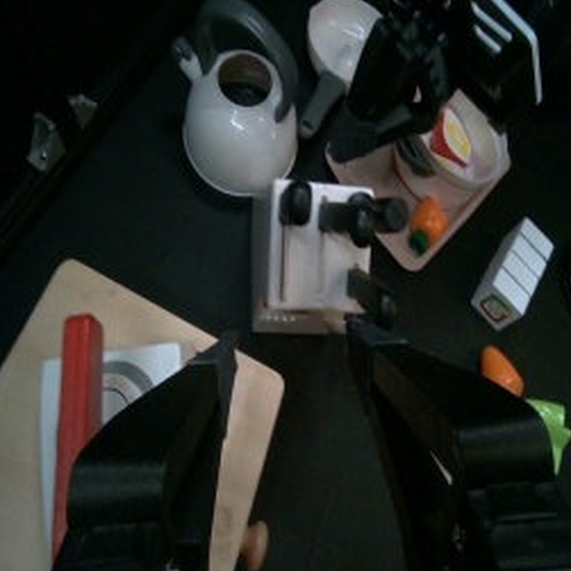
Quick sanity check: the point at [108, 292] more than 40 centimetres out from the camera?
no

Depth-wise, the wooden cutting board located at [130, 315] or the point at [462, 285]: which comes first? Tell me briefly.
Pretty sure it's the wooden cutting board located at [130, 315].

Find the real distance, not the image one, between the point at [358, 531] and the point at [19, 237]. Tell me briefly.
34.7 centimetres

